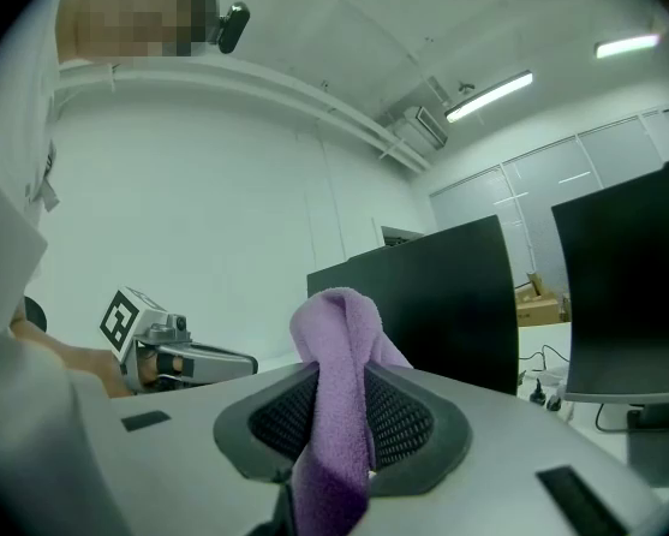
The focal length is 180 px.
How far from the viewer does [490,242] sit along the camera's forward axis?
22.4 centimetres

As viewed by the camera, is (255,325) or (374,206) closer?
(255,325)

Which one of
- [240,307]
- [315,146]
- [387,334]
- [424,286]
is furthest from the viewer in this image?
[315,146]

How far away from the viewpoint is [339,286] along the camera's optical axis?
0.492m

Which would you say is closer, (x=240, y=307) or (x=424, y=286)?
(x=424, y=286)

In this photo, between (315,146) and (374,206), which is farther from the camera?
(374,206)

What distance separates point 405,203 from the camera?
262.1 centimetres

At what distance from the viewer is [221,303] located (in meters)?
1.023

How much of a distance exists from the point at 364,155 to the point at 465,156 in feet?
5.108

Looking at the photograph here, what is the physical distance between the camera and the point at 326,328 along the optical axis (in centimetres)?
10.5

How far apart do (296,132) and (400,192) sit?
68.84 inches

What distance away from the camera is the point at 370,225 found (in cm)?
199.2

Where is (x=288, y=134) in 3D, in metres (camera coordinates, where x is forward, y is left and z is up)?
(1.621, 0.484, 1.389)

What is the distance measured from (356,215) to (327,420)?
1.937 m

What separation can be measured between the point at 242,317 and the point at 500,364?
1.232 metres

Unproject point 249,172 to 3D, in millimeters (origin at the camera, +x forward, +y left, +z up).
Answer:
(1304, 692, 770)

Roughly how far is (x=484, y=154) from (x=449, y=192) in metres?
0.788

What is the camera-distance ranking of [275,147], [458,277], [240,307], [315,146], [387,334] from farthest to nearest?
1. [315,146]
2. [275,147]
3. [240,307]
4. [387,334]
5. [458,277]

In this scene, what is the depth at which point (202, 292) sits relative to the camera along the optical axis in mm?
969

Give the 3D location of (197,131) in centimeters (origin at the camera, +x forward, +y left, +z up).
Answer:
(108.6, 113.2, 111.8)

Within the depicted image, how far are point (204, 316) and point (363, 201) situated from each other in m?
1.876

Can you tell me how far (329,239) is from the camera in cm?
161.5

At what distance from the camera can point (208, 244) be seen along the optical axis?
104.4 centimetres
